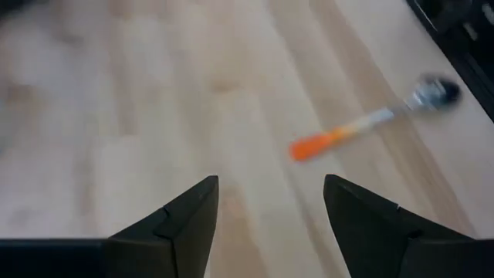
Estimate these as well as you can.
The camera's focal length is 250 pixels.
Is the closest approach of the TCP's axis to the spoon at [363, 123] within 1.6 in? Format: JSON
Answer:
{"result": false}
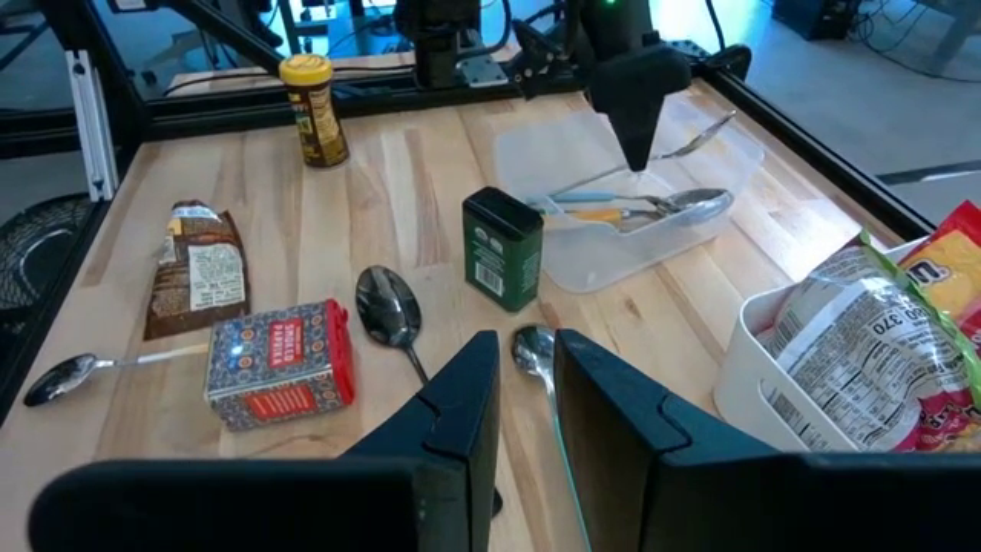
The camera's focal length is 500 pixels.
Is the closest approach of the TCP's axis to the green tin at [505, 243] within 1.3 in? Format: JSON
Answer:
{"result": false}
